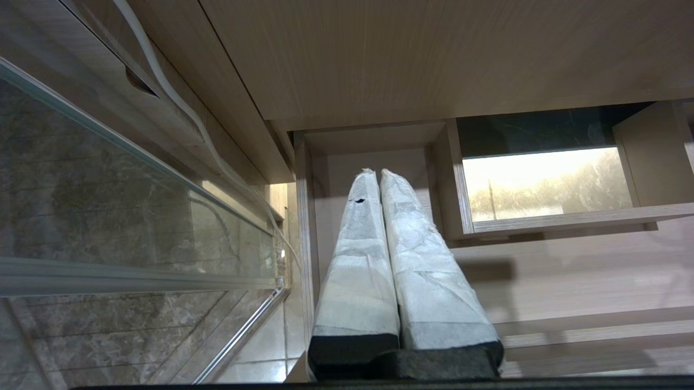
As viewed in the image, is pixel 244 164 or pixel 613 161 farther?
pixel 613 161

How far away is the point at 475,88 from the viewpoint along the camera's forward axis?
44.8 centimetres

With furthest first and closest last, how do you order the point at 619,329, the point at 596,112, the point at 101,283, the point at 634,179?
the point at 596,112 → the point at 634,179 → the point at 619,329 → the point at 101,283

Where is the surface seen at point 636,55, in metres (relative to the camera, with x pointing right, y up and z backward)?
(0.338, 0.172, -0.401)

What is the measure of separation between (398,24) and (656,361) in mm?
518

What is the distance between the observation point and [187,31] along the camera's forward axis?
0.303 meters

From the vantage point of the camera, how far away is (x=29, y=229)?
22.7 cm

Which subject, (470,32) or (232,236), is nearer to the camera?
(470,32)

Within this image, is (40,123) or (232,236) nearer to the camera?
(40,123)

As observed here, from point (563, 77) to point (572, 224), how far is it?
0.264 meters

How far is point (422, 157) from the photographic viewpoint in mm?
717

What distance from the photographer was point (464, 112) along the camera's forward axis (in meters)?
0.527

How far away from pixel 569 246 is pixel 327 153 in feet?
1.661

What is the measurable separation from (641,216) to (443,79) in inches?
17.14

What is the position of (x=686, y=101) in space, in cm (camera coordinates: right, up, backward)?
(59.9, 18.2, -61.1)

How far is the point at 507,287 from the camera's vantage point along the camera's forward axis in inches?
26.01

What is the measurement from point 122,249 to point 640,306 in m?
0.838

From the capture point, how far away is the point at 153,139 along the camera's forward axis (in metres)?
0.370

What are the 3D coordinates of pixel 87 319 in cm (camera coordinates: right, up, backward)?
(-63.1, -28.3, -86.8)

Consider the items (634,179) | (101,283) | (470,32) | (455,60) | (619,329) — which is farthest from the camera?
(634,179)

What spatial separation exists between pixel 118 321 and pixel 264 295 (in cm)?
36.2

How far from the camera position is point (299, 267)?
36.11 inches

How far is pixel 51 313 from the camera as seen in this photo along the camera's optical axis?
34.38 inches
